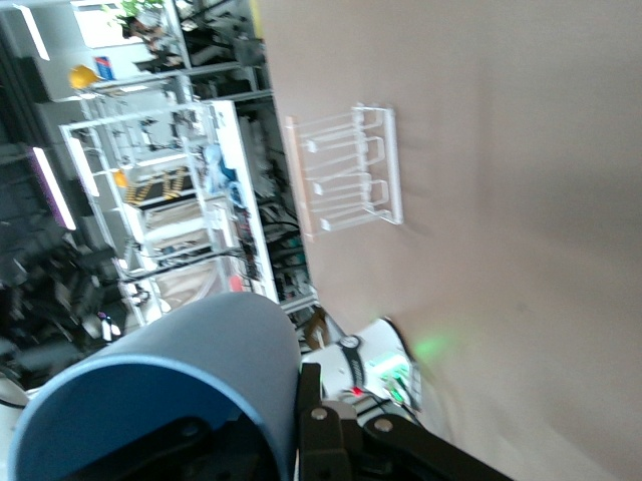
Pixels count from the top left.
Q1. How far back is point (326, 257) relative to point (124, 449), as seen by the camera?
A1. 1.282 meters

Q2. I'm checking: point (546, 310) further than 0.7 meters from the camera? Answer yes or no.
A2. No

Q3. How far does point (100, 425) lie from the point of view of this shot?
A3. 0.136 meters

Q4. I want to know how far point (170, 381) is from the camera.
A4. 0.168 meters

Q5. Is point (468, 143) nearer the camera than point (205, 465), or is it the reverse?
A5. Point (205, 465)

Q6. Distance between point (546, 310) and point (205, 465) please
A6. 0.536 meters

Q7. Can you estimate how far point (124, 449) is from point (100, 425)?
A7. 0.046 meters

